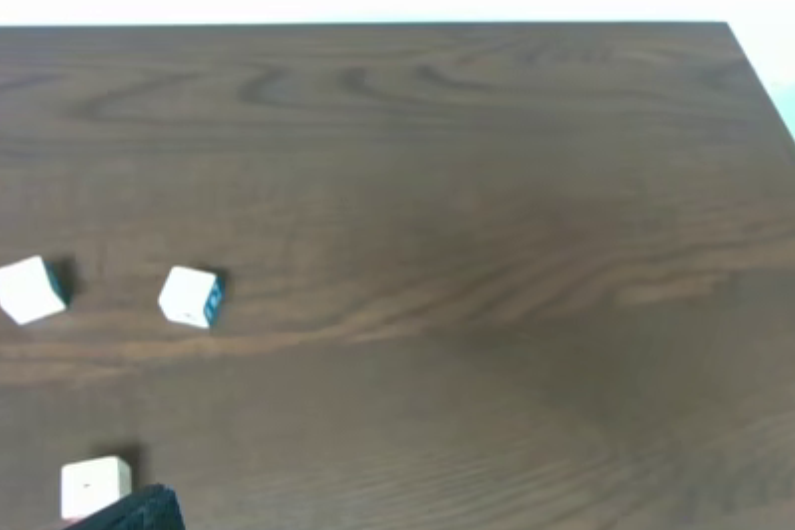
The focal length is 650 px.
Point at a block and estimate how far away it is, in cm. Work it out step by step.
Position in the image: (28, 291)
Endpoints: (18, 261), (37, 318)
Size in pixels = sqrt((37 - 18)^2 + (318 - 261)^2) = 60 px
Real size ≈ 4.0 cm
Depth = focal length * real size / size in pixels = 650 * 4.0 / 60 = 43.3 cm
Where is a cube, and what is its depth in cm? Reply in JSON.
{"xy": [96, 479], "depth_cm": 38.4}
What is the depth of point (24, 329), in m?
0.447
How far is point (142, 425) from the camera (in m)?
0.432
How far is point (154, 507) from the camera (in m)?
0.092
